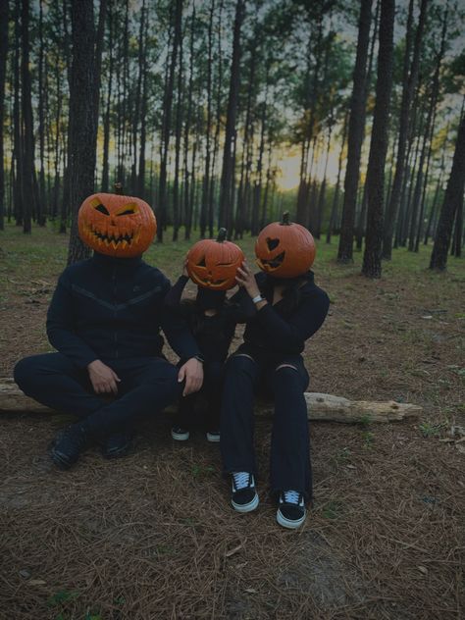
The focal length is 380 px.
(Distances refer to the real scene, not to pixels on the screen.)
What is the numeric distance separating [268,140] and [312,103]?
9969 millimetres

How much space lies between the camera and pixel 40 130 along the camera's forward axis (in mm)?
23578

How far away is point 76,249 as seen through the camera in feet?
22.9

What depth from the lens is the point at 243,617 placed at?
5.59 feet

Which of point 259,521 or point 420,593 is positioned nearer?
point 420,593

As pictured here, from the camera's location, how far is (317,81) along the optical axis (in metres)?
19.8

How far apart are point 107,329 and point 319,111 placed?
24.9 m

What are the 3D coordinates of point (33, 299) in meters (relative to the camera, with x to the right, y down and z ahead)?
(-3.62, -0.19, 6.93)

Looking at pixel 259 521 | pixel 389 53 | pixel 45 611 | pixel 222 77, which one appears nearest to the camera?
pixel 45 611

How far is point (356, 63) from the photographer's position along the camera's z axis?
12.5 metres

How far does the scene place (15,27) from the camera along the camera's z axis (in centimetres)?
1644

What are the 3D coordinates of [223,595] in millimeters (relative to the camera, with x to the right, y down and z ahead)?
(-44, 1347, 1793)

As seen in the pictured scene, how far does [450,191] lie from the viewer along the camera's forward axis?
1155cm

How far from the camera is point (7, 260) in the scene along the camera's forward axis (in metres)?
10.2

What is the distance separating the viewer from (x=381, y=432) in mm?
3270

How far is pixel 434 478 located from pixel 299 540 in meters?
1.20

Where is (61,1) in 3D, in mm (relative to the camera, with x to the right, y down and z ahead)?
(-8050, -14509, 17906)

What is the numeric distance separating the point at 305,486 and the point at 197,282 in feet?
5.36

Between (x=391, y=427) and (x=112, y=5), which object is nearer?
(x=391, y=427)

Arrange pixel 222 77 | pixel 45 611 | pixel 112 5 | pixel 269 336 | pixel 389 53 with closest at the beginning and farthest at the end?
pixel 45 611, pixel 269 336, pixel 389 53, pixel 112 5, pixel 222 77

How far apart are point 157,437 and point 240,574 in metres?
1.39

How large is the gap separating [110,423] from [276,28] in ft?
68.8
